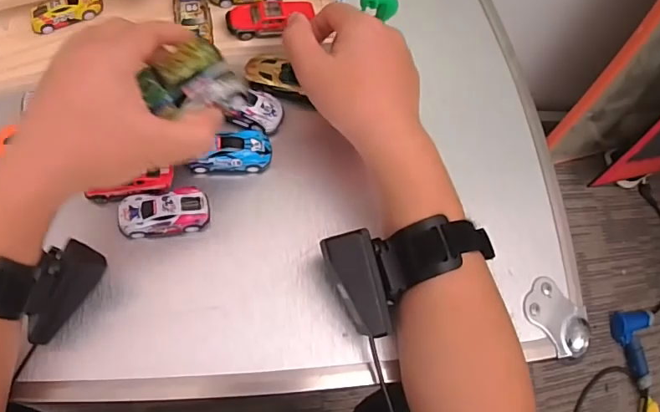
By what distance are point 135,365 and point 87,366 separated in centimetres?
3.5

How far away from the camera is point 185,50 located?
31.6 cm

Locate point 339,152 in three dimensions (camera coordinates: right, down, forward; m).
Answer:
(0.008, -0.042, 0.407)

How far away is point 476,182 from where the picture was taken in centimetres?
42.2

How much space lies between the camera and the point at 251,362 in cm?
33.6

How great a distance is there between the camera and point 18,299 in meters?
0.24

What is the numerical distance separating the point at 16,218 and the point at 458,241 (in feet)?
0.86

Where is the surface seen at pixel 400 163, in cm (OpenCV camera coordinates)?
(4.6, -2.7, 32.7)

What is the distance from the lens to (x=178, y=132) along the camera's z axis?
0.28m

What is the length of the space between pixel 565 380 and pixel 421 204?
3.481ft

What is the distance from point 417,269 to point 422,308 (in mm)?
24

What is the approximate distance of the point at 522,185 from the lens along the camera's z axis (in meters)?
0.42

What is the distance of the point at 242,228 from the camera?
36.8 centimetres

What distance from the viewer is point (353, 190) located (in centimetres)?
40.0

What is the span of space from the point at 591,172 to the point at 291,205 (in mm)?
1266

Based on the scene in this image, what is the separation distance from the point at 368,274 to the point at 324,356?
68mm

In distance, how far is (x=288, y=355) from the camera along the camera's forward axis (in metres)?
0.34

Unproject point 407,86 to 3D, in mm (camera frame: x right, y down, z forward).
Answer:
(56, -81, 346)
